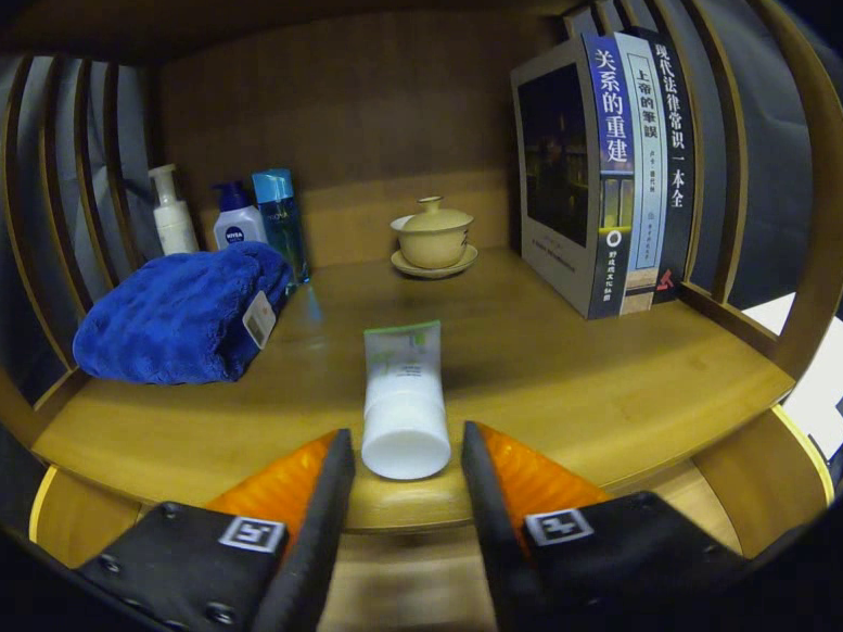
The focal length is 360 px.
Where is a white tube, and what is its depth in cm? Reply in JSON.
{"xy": [405, 404], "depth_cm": 15.2}
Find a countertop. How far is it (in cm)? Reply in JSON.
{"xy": [571, 395], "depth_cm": 20.0}
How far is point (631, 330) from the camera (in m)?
0.251
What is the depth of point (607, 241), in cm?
23.9
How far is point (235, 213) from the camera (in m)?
0.359
